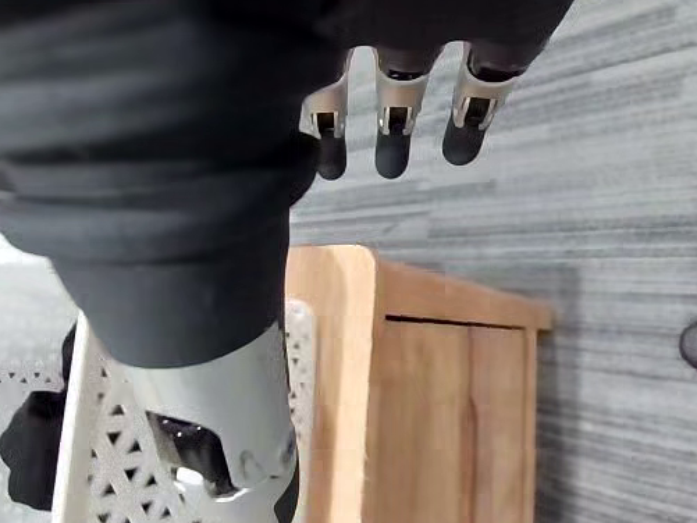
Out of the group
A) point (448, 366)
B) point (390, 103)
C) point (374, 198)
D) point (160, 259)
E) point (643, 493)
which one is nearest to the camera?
point (160, 259)

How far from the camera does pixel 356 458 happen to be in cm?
21.5

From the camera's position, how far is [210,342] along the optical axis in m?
0.071

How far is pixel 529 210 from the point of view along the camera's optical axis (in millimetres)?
624

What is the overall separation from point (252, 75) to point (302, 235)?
2.927 feet

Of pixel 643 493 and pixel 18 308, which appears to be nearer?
pixel 18 308

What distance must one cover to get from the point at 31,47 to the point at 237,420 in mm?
65

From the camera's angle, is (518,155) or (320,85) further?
(518,155)

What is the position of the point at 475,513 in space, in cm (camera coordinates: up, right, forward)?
(-21.5, 10.7, 35.5)

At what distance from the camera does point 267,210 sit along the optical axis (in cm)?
6.3

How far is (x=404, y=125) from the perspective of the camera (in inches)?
6.92

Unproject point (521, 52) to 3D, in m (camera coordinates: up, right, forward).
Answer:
(0.049, 0.040, 0.099)

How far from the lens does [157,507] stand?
0.538 ft

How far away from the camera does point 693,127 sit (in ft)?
1.704

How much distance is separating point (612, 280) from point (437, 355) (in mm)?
359

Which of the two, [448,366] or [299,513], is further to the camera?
[448,366]

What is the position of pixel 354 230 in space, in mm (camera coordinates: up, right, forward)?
(63, 10, 837)

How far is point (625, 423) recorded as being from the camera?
1.679ft

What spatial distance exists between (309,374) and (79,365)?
111 millimetres

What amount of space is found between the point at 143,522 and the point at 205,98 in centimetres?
17.4

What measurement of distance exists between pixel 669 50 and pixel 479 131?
0.571 metres

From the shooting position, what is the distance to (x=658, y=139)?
54.0 centimetres

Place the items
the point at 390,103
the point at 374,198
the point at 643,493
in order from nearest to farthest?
the point at 390,103, the point at 643,493, the point at 374,198
